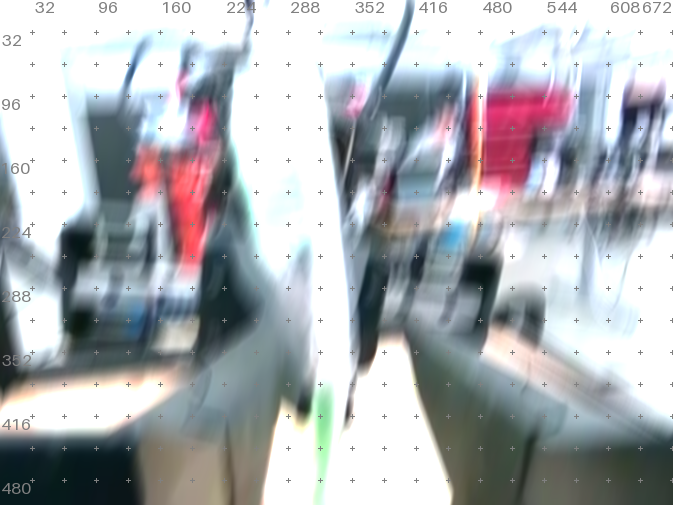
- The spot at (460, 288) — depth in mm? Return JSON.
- {"value_mm": 215}
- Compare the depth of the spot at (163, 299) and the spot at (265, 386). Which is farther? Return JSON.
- {"value": "spot at (163, 299)"}
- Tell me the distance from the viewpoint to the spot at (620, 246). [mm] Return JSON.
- {"value_mm": 2895}
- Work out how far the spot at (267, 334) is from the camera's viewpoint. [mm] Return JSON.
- {"value_mm": 90}
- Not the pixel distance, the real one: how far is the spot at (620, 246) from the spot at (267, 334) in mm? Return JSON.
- {"value_mm": 3297}
